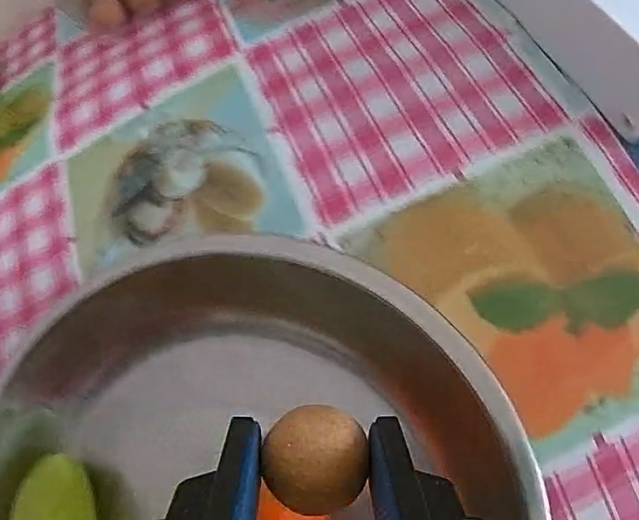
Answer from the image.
Depth reading at the surface at <478, 480>?

15.4 cm

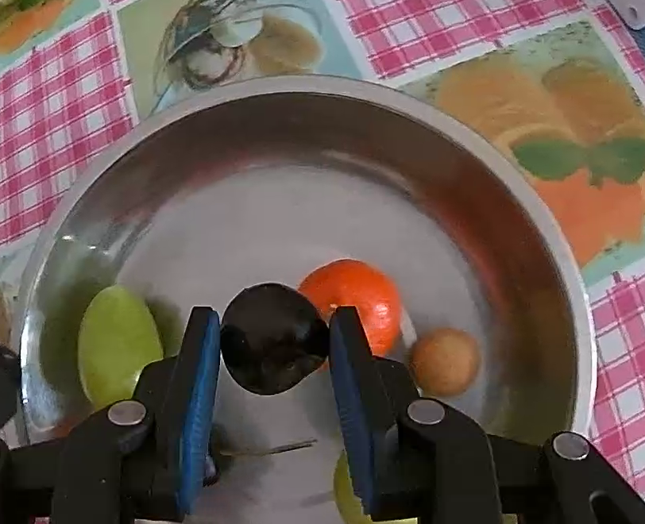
Depth reading at the surface at <131, 12>?

24.1 cm

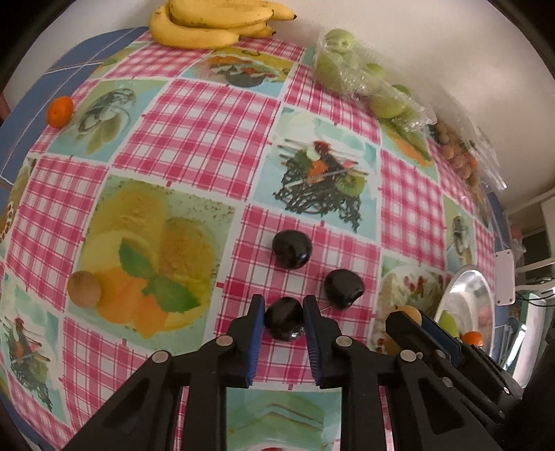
Depth reading at the surface at <310, 244>?

14.1 cm

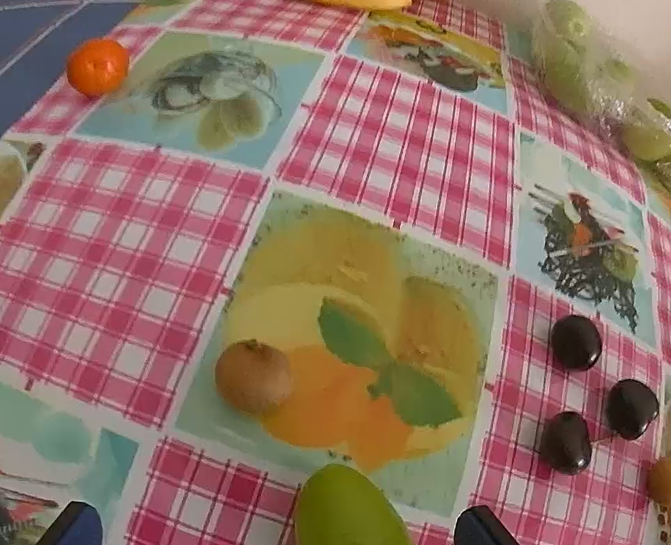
Depth reading at the surface at <23, 193>?

17.5 cm

